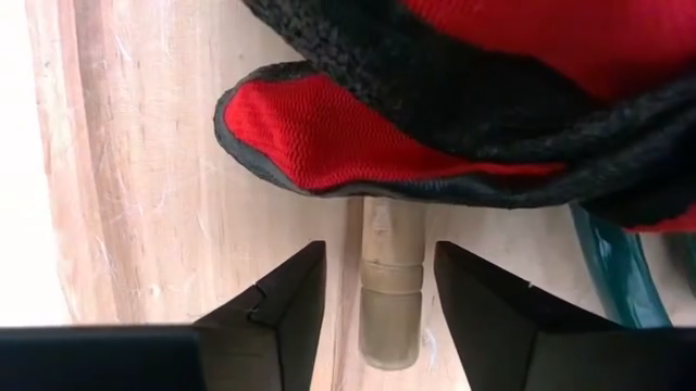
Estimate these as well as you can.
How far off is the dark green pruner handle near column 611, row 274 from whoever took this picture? approximately 10.3 cm
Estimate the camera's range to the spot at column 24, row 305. approximately 11.7 cm
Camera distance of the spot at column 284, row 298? approximately 7.0 cm
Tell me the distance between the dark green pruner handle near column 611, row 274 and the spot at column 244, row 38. approximately 12.8 cm
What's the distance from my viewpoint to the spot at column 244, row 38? approximately 10.2 cm
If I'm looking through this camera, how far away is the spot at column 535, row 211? approximately 11.6 cm
